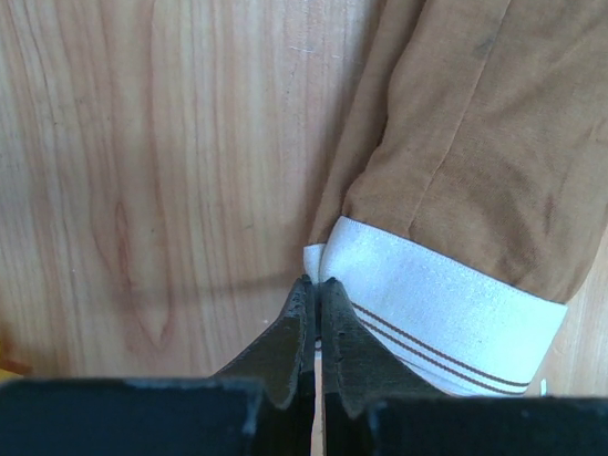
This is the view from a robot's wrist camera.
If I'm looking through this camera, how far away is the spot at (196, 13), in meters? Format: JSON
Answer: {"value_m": 0.134}
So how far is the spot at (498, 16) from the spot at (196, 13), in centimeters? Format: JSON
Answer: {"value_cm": 8.1}
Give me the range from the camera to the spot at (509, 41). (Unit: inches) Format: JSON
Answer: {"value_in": 4.8}
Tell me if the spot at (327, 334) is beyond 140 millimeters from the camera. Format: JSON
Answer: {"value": false}
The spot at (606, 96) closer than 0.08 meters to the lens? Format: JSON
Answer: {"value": false}
